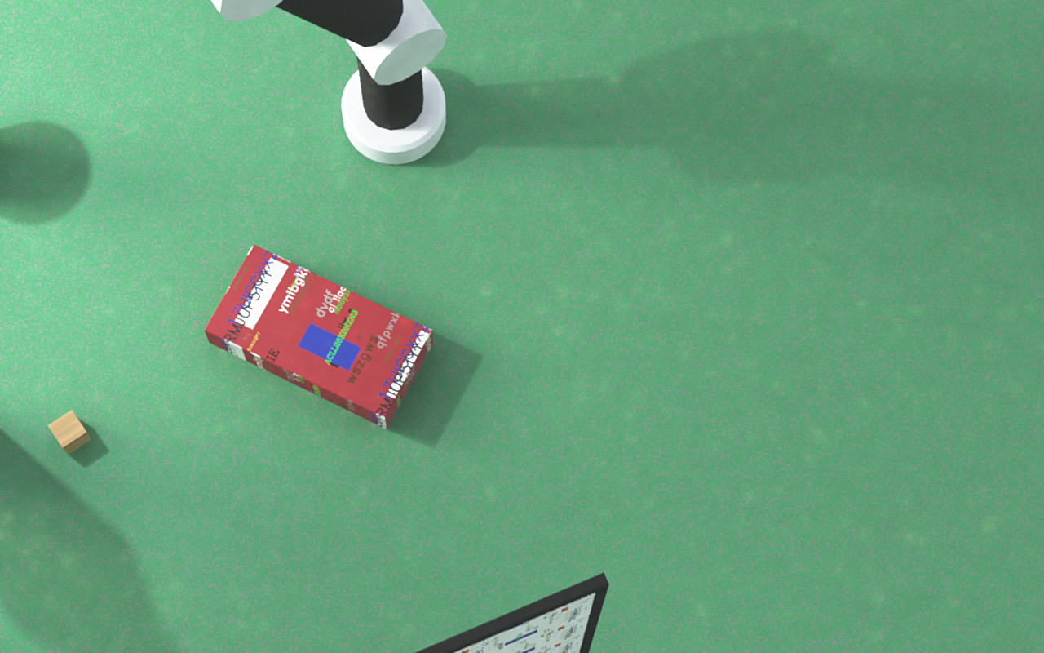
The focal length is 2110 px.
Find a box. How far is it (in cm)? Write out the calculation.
Pixel: (320, 336)
Edges: (227, 290), (412, 381)
Size in the image = sqrt((412 - 227)**2 + (381 - 290)**2) = 206 px
Real size ~ 17.4 cm
Distance from the camera = focal length * real size / size in the image = 2110 * 17.4 / 206 = 178.2 cm
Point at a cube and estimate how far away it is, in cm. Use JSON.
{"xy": [69, 432], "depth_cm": 173.8}
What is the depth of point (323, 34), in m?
1.88
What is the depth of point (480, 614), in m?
1.72
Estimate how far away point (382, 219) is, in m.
1.83
